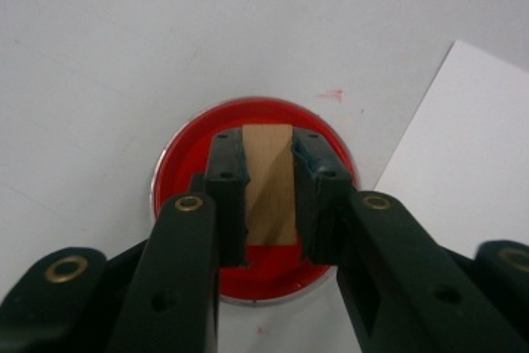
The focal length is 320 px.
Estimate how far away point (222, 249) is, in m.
0.086
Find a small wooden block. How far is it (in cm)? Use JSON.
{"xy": [271, 209], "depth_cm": 10.2}
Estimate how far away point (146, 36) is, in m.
0.152
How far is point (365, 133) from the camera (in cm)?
13.7
